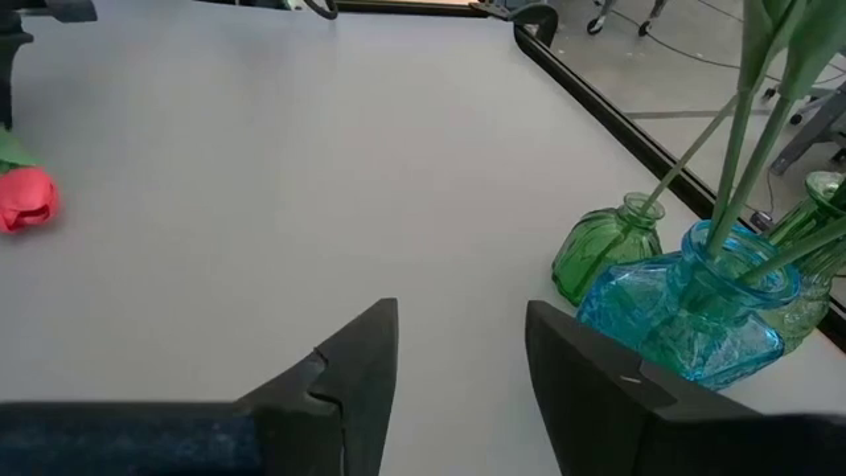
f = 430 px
which one's farther from the fingertips, the green vase at 612,238 or the red tulip at 28,189? Format: JSON
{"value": "red tulip"}

Which side of the red tulip at 28,189 is the blue vase at 668,303 on in the image, left or right? Format: JSON
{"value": "right"}

The green vase at 612,238 stays put; to reach it, must the blue vase at 668,303 move farther from the camera or closer to it? Format: JSON
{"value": "farther"}

Moving the red tulip at 28,189 toward the blue vase at 668,303: up or down, as seen in the picture? Format: JSON
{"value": "down"}

